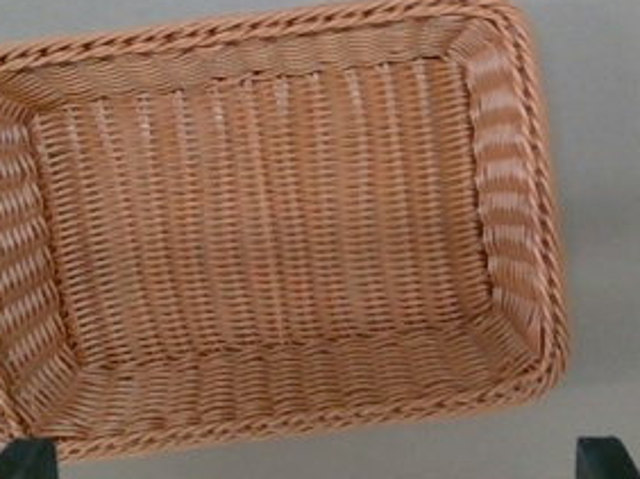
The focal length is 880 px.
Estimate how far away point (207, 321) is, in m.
0.558
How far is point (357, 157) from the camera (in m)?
0.550
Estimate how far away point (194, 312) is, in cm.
55.7
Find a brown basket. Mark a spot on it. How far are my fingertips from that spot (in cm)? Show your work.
Where the fingertips would meet: at (319, 458), depth ≈ 16.4 cm
Brown basket: at (525, 185), depth ≈ 50.3 cm
Forward = object depth - fingertip depth = 50.3 - 16.4 = 33.9 cm
Right of the fingertips ≈ 9.6 cm
Down from the fingertips ≈ -2.8 cm
Total distance = √(forward² + right² + down²) = √(33.9² + 9.6² + (-2.8)²) = 35.3 cm
